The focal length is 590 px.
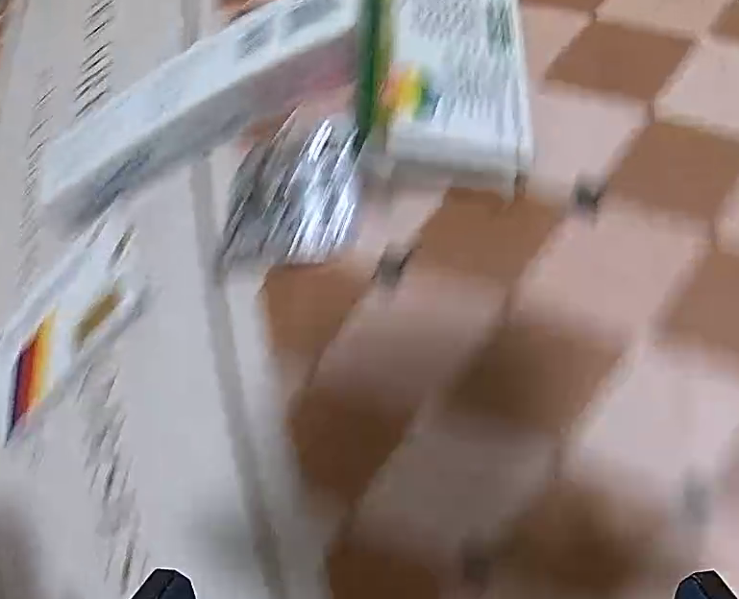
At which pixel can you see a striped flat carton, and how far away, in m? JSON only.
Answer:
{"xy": [62, 343], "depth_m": 0.312}

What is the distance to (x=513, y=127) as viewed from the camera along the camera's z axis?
22.6cm

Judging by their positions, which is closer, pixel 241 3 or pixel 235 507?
pixel 235 507

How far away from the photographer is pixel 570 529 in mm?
189

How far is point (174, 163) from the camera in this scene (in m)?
0.31

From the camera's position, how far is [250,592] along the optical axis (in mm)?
227

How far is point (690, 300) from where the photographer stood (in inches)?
7.68

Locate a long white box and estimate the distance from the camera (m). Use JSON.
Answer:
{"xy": [187, 111], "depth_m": 0.286}

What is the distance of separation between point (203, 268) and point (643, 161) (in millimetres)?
203

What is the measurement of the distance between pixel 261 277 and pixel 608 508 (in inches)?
6.89

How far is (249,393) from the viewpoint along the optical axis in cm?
25.2

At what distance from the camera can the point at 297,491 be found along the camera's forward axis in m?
0.23

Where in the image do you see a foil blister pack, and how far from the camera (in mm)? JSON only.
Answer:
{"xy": [294, 200], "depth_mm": 269}

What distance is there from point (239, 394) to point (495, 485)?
0.385ft

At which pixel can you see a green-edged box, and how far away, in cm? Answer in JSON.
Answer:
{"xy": [447, 75], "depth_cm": 22.4}

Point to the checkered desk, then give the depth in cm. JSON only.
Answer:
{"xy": [678, 294], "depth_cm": 19.7}

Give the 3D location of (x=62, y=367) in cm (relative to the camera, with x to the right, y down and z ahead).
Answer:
(-17.6, 3.2, 30.8)

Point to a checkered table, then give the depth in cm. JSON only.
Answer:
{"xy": [629, 332], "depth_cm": 20.0}

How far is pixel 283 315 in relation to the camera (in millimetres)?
257

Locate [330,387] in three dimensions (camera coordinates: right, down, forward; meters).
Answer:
(-0.016, 0.035, 0.239)

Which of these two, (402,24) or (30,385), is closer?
(402,24)

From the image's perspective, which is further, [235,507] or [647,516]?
[235,507]

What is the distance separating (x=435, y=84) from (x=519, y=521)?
0.553 feet
